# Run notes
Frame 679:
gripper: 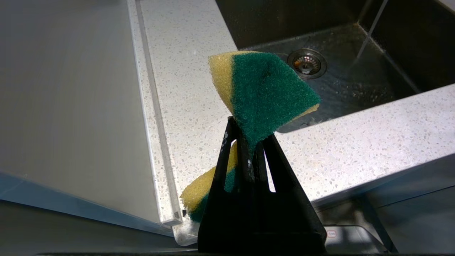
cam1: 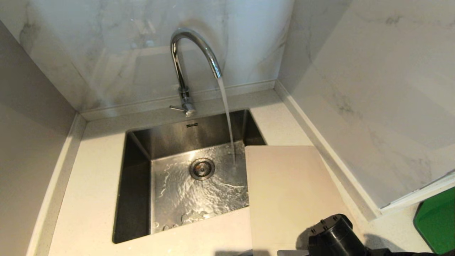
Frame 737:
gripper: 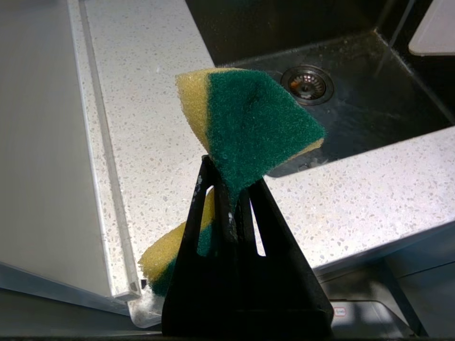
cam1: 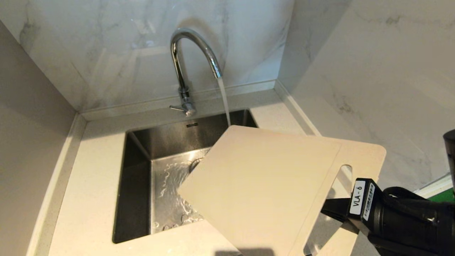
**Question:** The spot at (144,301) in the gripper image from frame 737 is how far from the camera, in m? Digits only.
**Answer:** 0.281

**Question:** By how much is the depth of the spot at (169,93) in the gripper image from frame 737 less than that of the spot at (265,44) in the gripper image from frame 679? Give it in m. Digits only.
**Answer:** 0.322

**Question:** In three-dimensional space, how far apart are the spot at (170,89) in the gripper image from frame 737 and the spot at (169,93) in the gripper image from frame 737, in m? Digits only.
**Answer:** 0.005

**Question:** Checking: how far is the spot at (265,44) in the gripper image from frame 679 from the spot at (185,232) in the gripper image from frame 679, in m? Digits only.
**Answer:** 0.611

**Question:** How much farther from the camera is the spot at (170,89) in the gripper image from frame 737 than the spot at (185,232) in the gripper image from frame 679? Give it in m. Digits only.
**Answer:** 0.109

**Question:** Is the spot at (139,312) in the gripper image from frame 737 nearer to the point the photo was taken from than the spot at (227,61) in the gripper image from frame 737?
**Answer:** Yes

